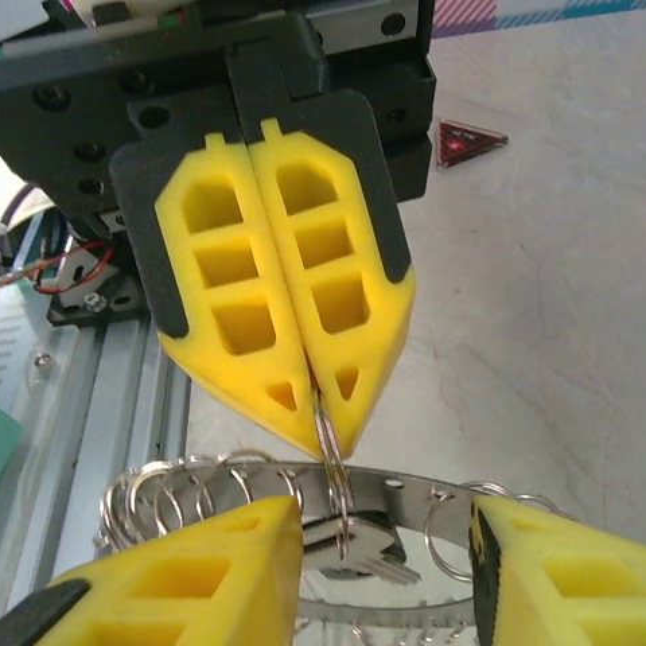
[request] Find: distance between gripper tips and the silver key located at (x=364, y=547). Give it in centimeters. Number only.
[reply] 2.2
